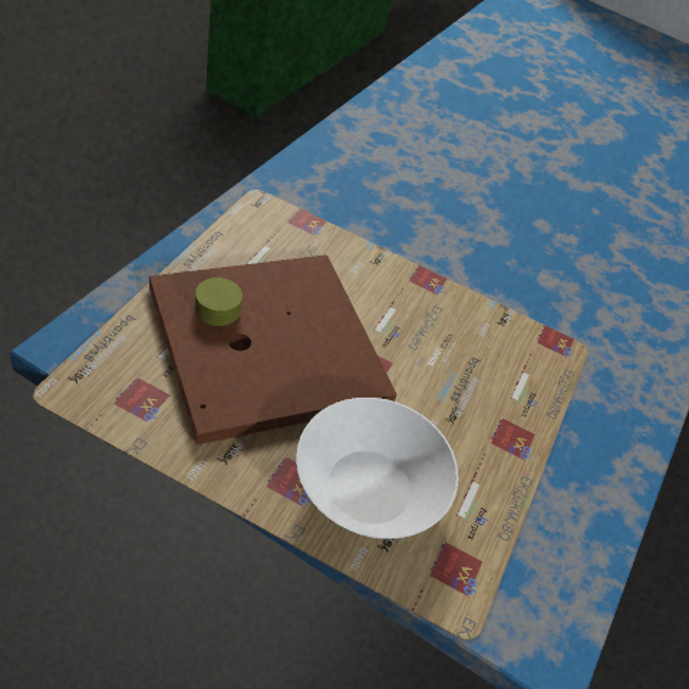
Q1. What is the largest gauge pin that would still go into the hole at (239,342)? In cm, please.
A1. approximately 2.2cm

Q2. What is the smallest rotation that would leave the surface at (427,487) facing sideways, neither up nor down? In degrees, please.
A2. approximately 44 degrees

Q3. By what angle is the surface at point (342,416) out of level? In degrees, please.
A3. approximately 53 degrees

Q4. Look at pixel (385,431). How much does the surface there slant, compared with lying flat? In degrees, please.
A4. approximately 47 degrees

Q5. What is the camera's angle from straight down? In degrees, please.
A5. approximately 43 degrees

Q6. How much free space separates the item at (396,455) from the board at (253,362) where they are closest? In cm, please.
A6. approximately 2.6cm

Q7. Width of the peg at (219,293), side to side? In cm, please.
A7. approximately 4.3cm

